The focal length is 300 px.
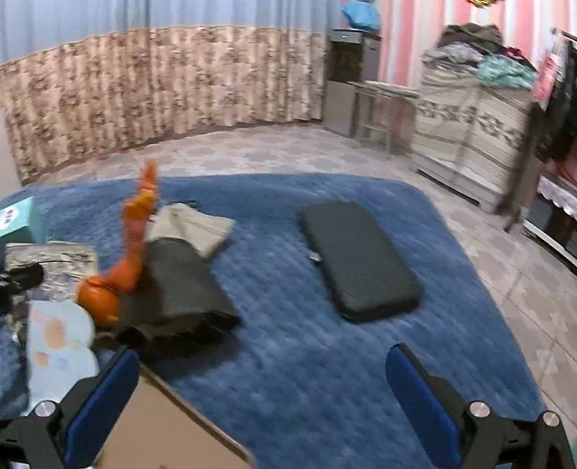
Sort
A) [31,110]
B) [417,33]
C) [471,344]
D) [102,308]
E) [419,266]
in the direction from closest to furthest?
[102,308], [471,344], [419,266], [31,110], [417,33]

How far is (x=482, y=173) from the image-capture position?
1.591 m

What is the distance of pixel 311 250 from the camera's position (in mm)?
291

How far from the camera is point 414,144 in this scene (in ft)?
6.421

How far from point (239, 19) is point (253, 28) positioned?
15.6 cm

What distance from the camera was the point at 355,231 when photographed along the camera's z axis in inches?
11.88

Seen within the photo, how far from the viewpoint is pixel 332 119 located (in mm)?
2729

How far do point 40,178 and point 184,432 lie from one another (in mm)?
2372

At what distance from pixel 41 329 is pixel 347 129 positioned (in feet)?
9.118

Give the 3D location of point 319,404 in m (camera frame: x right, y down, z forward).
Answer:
(0.021, 0.105, 0.166)

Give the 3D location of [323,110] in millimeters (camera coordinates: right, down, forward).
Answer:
(367, -1262, 2860)

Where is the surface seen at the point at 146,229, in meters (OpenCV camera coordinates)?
(-0.076, -0.004, 0.149)

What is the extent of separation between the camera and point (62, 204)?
13.00 inches

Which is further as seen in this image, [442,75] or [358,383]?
[442,75]

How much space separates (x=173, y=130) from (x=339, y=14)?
197.7cm

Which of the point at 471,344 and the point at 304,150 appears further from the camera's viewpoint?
the point at 304,150

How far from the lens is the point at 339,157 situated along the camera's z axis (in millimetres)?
2115

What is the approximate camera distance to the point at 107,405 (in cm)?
6.8

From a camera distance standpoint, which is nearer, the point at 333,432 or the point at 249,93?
the point at 333,432

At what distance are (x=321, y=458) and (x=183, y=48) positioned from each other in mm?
2517

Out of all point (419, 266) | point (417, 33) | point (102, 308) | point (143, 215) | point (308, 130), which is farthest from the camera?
point (308, 130)

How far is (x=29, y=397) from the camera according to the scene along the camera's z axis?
129 mm

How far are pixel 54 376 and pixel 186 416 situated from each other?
0.094 m
